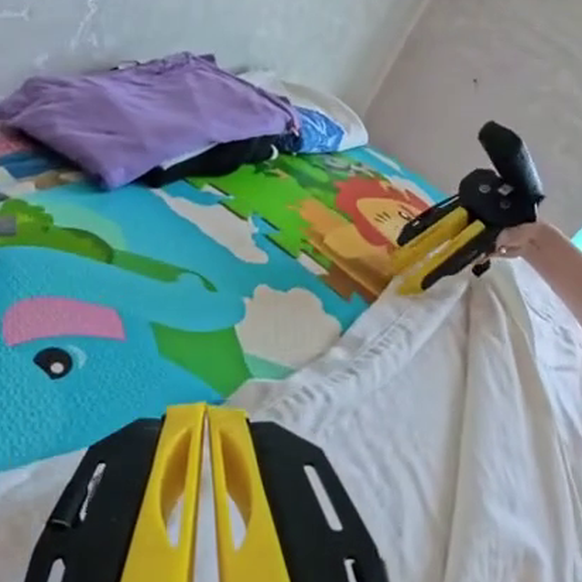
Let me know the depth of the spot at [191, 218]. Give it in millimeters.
In camera coordinates, the spot at [191, 218] has a depth of 445 mm.

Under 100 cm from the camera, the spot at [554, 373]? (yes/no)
Yes.

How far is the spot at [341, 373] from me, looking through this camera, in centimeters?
The camera sees the spot at [341, 373] at a depth of 31.8 cm.

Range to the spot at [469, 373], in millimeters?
The estimated depth of the spot at [469, 373] from the camera is 415 mm.

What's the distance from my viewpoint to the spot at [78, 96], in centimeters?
In camera coordinates, the spot at [78, 96] has a depth of 47.2 cm.

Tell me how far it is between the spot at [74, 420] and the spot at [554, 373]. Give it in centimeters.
The direct distance between the spot at [74, 420] and the spot at [554, 373] works out to 65.7 cm.

